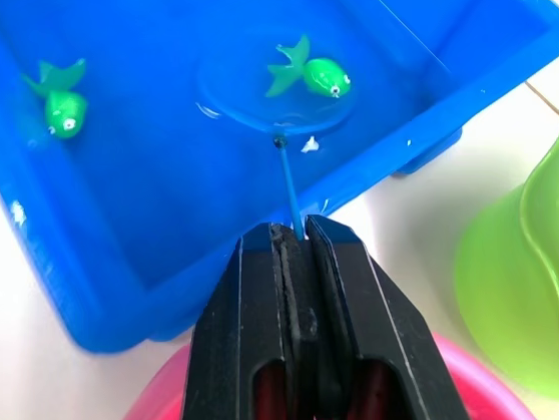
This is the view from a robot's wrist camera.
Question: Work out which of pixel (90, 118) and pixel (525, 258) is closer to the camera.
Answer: pixel (525, 258)

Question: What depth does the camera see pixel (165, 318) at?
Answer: 10.4cm

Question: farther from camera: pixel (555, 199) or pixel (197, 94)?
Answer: pixel (197, 94)

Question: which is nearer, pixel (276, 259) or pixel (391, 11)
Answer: pixel (276, 259)

